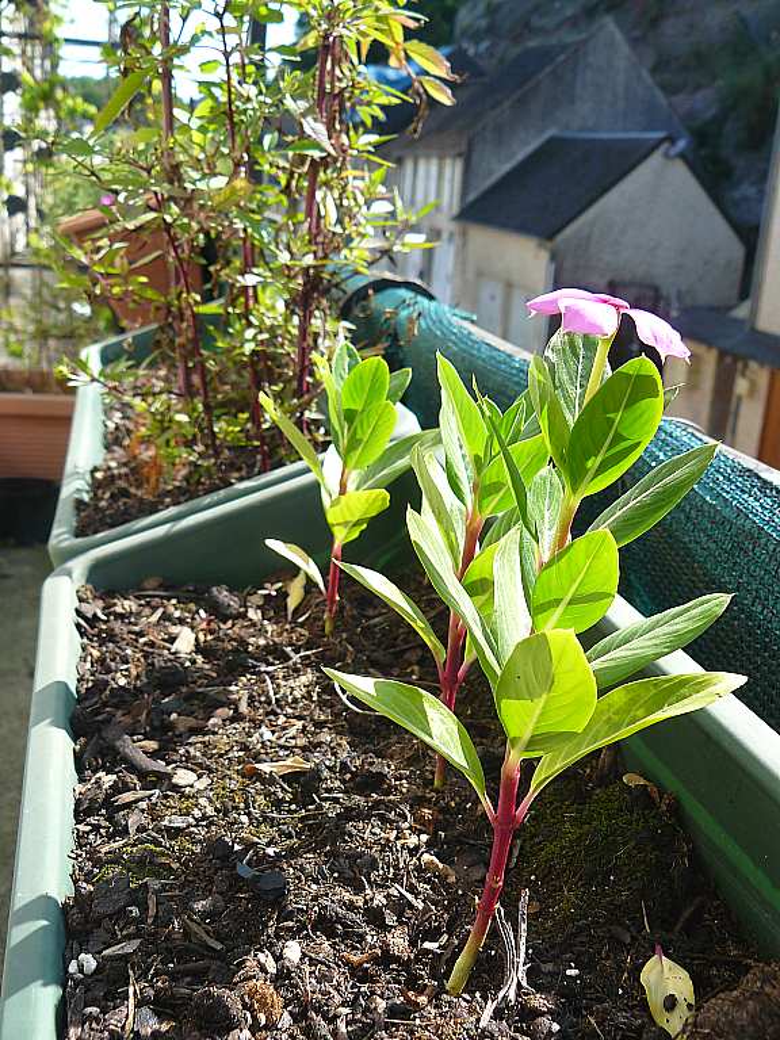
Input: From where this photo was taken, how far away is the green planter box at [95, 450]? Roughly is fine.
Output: 95cm
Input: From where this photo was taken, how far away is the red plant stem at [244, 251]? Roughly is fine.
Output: 83cm
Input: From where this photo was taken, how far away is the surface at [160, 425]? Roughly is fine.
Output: 88cm
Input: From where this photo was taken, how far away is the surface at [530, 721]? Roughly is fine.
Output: 51cm
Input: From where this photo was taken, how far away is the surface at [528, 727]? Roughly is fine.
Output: 51cm
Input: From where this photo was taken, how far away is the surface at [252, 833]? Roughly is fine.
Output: 60cm
